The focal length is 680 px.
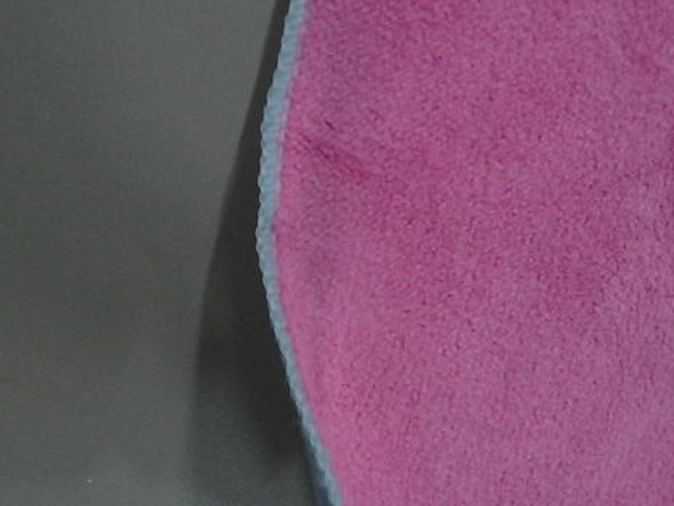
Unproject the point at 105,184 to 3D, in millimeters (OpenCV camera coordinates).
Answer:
(-56, -17, 165)

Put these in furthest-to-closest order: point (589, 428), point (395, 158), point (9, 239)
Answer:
point (589, 428)
point (395, 158)
point (9, 239)

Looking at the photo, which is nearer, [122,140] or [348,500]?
[122,140]

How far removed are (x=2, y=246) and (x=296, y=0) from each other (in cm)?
9.3

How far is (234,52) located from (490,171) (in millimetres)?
76

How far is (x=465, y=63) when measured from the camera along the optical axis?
0.19 metres

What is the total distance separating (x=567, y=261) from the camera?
202mm

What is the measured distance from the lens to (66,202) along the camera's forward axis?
16.3 centimetres

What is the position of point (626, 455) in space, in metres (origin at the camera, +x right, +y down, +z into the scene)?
(0.091, 0.064, 0.214)

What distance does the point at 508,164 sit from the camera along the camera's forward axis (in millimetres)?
192

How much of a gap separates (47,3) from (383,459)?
0.14 meters

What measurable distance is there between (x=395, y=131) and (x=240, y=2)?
50 mm

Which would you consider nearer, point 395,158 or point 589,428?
point 395,158

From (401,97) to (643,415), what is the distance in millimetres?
127

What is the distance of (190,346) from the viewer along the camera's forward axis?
175mm

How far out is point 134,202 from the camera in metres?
0.17

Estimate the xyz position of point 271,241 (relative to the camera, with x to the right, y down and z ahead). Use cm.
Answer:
(-1.7, -0.3, 17.6)

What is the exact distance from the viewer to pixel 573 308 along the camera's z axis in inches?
8.03

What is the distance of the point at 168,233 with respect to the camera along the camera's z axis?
170 millimetres

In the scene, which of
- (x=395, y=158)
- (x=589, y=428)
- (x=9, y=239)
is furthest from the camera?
(x=589, y=428)

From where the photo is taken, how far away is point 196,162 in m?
0.17

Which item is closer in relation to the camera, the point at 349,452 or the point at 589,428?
the point at 349,452

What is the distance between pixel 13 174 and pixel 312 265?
7.5cm
